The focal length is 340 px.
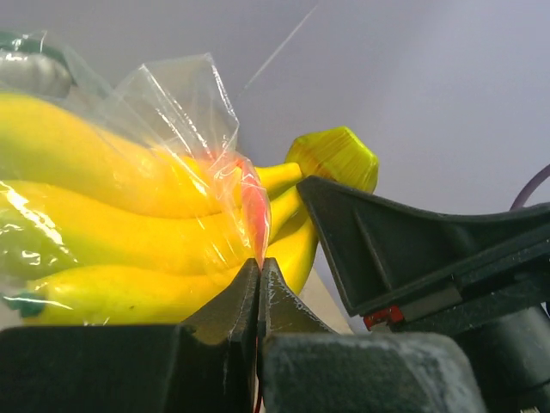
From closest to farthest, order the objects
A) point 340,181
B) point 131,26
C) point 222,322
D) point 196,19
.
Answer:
point 222,322
point 340,181
point 131,26
point 196,19

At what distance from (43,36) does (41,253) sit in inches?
21.02

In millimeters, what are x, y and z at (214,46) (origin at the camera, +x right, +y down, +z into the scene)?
(-139, -346, 709)

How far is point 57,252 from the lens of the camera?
0.453 ft

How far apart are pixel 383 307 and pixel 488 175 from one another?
23.05 inches

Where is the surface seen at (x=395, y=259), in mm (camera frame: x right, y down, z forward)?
(58, 25, 167)

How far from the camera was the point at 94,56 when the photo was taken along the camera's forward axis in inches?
22.75

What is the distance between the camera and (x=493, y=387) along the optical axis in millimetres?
145

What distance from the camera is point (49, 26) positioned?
0.500 m

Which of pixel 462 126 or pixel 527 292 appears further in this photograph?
pixel 462 126

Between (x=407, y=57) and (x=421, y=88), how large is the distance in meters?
0.072

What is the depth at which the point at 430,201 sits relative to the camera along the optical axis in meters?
0.683

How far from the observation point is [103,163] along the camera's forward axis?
0.166 meters

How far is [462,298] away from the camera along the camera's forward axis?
0.146m

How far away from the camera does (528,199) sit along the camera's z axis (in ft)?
1.925

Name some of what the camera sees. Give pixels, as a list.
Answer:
- clear zip-top bag [176,107]

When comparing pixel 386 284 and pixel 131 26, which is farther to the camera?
pixel 131 26

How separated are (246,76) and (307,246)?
29.91 inches
